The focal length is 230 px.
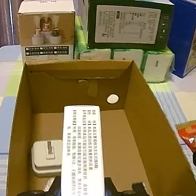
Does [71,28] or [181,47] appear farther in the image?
[181,47]

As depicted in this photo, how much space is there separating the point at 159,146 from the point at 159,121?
0.037 m

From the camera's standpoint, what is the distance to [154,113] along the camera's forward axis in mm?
362

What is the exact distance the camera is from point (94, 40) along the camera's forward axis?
529mm

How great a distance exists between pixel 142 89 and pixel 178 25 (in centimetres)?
30.2

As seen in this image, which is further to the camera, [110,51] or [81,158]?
[110,51]

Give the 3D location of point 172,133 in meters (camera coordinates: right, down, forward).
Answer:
(0.103, 0.046, 0.299)

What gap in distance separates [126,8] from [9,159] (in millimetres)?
404

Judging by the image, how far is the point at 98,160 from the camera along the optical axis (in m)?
0.135

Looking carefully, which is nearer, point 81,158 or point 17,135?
point 81,158

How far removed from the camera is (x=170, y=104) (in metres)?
0.561

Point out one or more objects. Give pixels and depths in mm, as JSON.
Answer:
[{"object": "white charger", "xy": [44, 157], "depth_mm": 365}, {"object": "long white printed box", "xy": [83, 165], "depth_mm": 132}, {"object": "open cardboard box", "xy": [164, 128], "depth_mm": 325}]

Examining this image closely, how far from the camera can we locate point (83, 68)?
43.7 centimetres

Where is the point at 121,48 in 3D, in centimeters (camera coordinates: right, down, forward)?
(5.8, -12.3, 55.4)

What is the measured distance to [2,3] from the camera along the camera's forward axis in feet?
4.389

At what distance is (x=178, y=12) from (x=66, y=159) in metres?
0.570

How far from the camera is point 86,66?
43.6 cm

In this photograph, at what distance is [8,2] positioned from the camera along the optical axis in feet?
4.411
